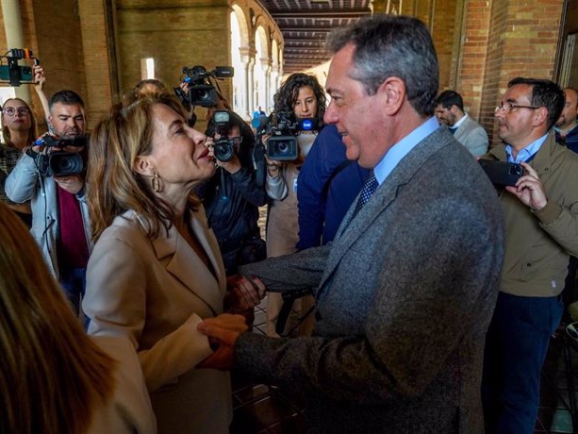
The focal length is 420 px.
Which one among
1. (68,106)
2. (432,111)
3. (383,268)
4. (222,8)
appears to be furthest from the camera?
(222,8)

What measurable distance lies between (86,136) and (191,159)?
1.42 meters

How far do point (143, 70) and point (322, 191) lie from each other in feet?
41.7

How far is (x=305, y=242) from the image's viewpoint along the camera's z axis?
2933 mm

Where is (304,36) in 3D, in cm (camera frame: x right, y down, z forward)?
(110, -1334, 3136)

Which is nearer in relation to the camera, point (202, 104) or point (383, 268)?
point (383, 268)

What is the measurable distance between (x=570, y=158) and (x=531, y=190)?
0.42 m

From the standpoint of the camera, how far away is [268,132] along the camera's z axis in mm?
2979

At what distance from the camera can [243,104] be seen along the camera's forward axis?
69.0 feet

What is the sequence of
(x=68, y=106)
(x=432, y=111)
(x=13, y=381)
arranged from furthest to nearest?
(x=68, y=106) → (x=432, y=111) → (x=13, y=381)

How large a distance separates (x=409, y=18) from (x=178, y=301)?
3.66 feet

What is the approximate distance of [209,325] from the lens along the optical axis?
1229 millimetres

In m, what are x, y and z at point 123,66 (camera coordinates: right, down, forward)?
(-5.32, -4.84, 13.49)

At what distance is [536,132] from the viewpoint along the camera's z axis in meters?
2.26

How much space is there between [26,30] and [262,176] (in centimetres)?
989

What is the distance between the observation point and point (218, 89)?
3.39 meters

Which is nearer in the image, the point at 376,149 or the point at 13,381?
the point at 13,381

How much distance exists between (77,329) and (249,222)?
2.26 metres

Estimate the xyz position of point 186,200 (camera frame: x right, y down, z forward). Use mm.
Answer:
(-417, -67, 1704)

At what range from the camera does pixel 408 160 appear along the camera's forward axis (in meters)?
1.14

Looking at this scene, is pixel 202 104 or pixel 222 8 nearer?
pixel 202 104

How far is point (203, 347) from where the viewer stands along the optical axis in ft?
3.89

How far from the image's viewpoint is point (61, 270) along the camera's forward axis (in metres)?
2.67
